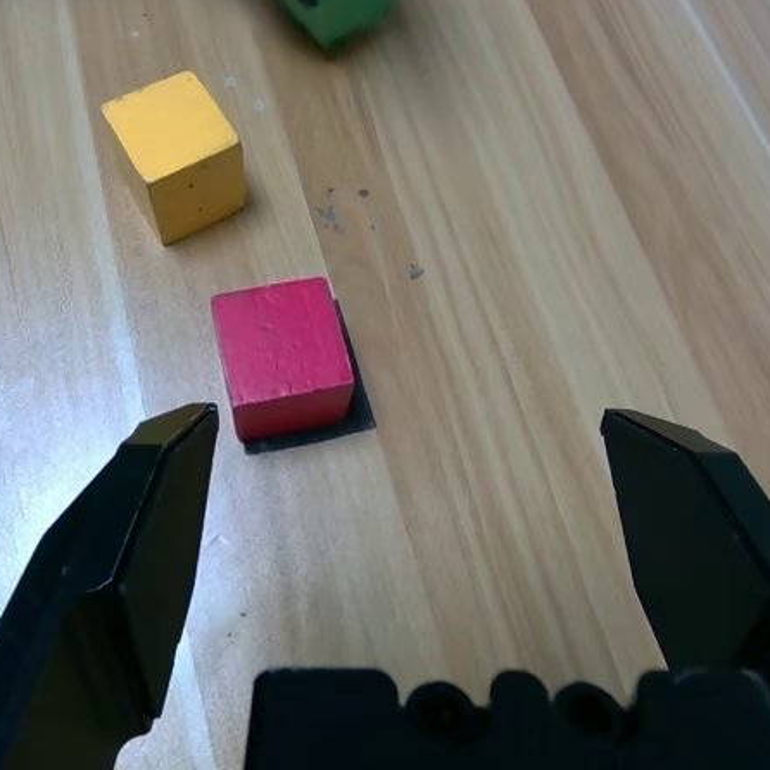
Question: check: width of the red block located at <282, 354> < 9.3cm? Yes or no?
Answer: Yes

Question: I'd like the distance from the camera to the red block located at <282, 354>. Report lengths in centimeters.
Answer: 21.8cm

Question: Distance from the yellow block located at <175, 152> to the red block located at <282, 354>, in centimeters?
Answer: 8.7cm

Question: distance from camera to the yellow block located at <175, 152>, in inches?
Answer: 9.5in

